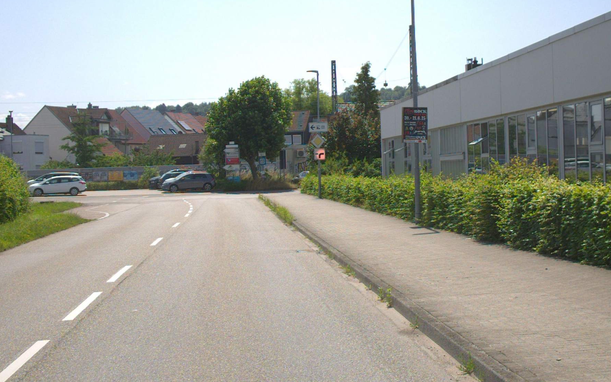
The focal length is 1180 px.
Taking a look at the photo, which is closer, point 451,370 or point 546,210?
point 451,370

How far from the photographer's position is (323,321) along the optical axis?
39.8 feet

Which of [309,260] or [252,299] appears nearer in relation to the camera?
[252,299]

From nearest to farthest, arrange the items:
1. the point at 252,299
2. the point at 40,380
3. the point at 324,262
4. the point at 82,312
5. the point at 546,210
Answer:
1. the point at 40,380
2. the point at 82,312
3. the point at 252,299
4. the point at 546,210
5. the point at 324,262

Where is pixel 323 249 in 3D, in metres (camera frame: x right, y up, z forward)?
(0.36, -1.16, 23.40)

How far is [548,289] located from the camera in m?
13.0

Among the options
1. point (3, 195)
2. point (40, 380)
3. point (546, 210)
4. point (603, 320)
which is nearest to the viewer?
point (40, 380)

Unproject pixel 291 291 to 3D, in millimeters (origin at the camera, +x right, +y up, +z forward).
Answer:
(-188, -1286, 15228)

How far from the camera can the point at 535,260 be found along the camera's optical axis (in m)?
16.6

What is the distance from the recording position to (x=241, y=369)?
9059 mm

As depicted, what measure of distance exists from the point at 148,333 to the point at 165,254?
35.7 ft

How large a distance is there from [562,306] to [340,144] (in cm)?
6334

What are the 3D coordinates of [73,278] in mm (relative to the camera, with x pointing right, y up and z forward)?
(-3472, -1304, 17654)

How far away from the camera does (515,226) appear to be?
20.1 m

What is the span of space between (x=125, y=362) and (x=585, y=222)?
8449mm

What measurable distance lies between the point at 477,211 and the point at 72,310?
38.5ft

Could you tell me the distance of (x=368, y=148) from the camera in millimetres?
74113

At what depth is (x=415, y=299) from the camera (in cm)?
1293

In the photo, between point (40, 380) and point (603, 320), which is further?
point (603, 320)

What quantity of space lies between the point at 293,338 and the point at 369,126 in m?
64.1

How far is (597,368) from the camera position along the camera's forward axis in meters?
8.09

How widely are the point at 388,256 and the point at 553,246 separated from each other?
3063 mm

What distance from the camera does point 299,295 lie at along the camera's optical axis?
1471cm
